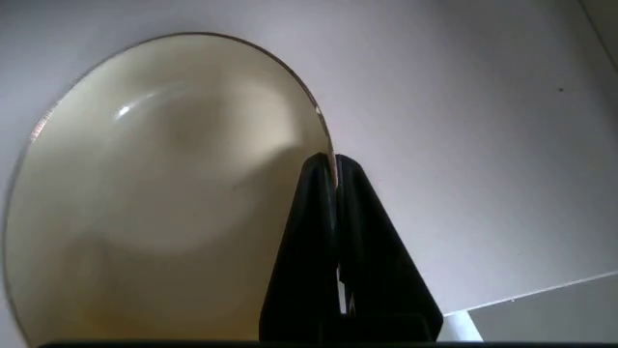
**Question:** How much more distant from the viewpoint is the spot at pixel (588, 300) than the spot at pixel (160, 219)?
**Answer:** 0.024 m

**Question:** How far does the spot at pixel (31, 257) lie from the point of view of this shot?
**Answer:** 0.135 m

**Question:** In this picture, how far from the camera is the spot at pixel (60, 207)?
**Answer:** 0.146 m

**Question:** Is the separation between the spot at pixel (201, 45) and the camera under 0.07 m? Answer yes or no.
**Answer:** No

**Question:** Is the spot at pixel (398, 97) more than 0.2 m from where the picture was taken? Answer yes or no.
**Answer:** No

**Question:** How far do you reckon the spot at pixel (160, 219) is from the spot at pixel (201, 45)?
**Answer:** 0.085 m

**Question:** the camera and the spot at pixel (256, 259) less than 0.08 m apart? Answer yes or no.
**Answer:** No

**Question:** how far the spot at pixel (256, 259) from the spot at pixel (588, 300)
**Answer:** 0.188 m

